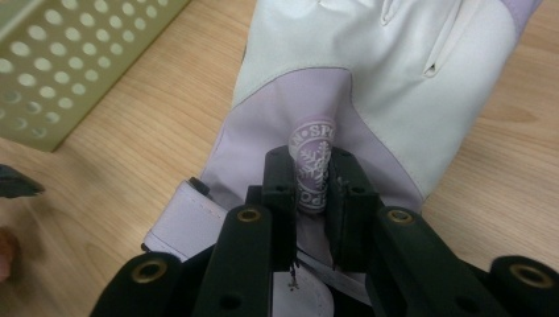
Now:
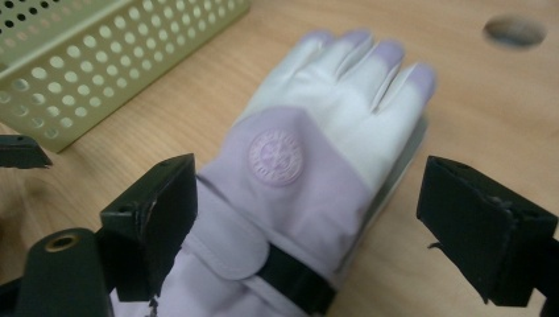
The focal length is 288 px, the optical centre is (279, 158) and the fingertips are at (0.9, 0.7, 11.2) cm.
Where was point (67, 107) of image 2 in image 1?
[49, 100]
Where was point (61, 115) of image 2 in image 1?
[44, 110]
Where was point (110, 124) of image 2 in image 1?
[101, 112]
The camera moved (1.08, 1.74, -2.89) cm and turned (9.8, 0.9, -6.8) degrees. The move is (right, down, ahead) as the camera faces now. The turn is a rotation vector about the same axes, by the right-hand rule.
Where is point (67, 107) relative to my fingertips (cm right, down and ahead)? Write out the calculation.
In image 1: (49, 100)
Lens distortion: small
Without the rotation = (49, 100) rotated by (-9.8, -0.9, 6.8) degrees = (53, 123)
Parallax in y = 123 − 107 = 16 px
Pixels from centre = 123 − 158 = -35 px
Depth = (focal length × move down − pixels from centre × move ahead) ÷ parallax = (288 × 1.74 − (-35) × (-2.89)) ÷ 16 = (501.12 − 101.15) ÷ 16 = 399.97 ÷ 16 = 25.0 cm
Right of the camera ≈ -18.6 cm
Down from the camera ≈ -4.4 cm
Offset = (right, down, depth) − fingertips = (-18.6, -4.4, 25.0) − (0.9, 0.7, 11.2) = (-19.5, -5.1, 13.8) cm
Would the fingertips close on that exact spot? no
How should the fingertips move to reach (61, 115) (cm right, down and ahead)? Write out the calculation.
In image 1: (44, 110)
Lens distortion: small
Without the rotation = (44, 110) rotated by (-9.8, -0.9, 6.8) degrees = (46, 132)
Parallax in y = 132 − 115 = 17 px
Pixels from centre = 132 − 158 = -26 px
Depth = (focal length × move down − pixels from centre × move ahead) ÷ parallax = (288 × 1.74 − (-26) × (-2.89)) ÷ 17 = (501.12 − 75.14) ÷ 17 = 425.98 ÷ 17 = 25.1 cm
Right of the camera ≈ -19.2 cm
Down from the camera ≈ -3.8 cm
Offset = (right, down, depth) − fingertips = (-19.2, -3.8, 25.1) − (0.9, 0.7, 11.2) = (-20.1, -4.5, 13.9) cm
Would the fingertips close on that exact spot? no
